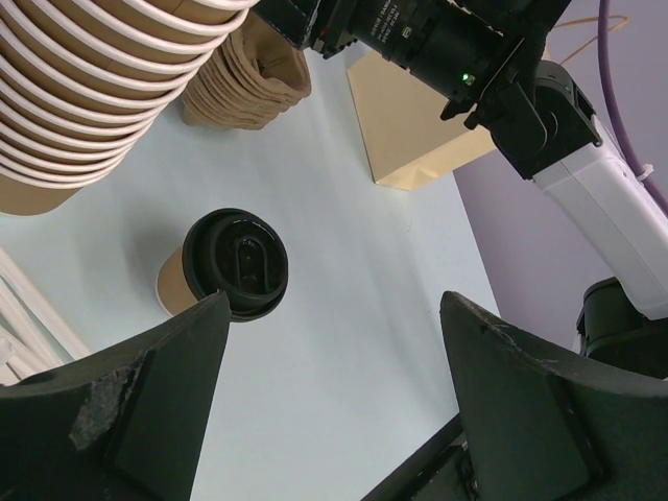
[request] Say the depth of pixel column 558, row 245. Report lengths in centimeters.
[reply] ~84.2 centimeters
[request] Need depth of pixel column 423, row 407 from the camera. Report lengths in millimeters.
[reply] ~579 millimeters
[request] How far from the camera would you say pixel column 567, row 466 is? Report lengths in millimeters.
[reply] ~70 millimeters
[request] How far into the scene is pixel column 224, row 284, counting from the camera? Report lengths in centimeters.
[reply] ~28.7 centimeters
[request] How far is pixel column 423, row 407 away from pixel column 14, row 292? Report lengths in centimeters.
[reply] ~49.6 centimeters
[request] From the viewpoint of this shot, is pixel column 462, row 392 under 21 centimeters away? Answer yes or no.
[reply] yes
